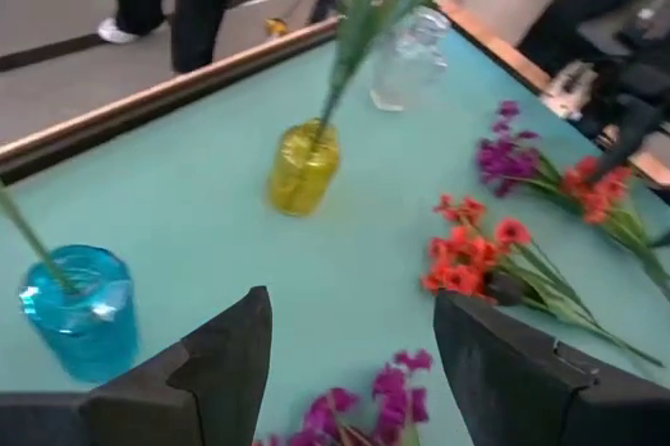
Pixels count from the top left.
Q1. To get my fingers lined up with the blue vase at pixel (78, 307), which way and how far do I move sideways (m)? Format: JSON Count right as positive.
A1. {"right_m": -0.138}

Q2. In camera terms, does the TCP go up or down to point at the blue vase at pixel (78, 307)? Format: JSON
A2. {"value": "down"}

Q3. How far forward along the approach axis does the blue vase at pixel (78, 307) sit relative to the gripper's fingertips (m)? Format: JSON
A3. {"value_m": 0.095}

